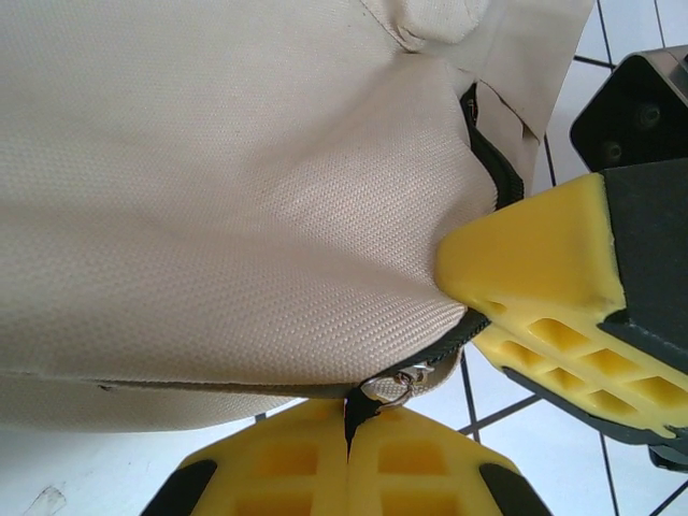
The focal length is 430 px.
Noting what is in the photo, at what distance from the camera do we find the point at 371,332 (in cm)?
8.5

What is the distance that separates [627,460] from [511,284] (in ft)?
0.812

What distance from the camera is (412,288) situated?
100 millimetres

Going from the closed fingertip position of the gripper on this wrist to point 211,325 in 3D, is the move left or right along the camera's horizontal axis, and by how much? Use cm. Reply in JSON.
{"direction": "left", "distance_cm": 2.5}

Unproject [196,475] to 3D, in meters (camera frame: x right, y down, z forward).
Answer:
(-0.021, 0.031, 0.061)

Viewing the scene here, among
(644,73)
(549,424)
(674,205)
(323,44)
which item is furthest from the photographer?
(549,424)

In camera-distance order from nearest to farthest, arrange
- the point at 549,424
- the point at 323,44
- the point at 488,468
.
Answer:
the point at 488,468, the point at 323,44, the point at 549,424

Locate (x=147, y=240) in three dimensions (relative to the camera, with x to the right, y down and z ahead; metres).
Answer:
(-0.039, -0.004, 0.084)

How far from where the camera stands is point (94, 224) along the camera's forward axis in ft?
0.273

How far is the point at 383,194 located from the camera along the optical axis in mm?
117

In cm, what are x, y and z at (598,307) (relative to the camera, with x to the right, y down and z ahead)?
(4.7, 0.9, 7.7)

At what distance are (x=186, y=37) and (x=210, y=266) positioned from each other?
9.9 cm

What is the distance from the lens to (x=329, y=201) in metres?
0.113

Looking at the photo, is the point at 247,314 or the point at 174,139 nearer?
the point at 247,314

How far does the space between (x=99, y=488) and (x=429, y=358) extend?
0.343ft

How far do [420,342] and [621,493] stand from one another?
0.827ft

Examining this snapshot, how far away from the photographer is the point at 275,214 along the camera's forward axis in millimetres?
110

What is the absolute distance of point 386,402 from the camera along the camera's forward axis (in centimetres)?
8.4

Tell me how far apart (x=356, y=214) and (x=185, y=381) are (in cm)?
5.8

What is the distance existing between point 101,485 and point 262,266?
0.089 metres

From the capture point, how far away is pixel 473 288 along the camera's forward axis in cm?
9.6

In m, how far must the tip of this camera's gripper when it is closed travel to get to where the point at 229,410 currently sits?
0.057

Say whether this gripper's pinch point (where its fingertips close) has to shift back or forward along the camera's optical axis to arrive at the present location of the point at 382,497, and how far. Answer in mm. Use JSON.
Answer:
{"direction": "back", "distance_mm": 37}

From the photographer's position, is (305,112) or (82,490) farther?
(305,112)

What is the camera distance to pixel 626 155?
0.154 m

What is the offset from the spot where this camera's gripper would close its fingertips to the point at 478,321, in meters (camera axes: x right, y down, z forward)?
(0.030, -0.020, 0.004)

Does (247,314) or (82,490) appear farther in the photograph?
(82,490)
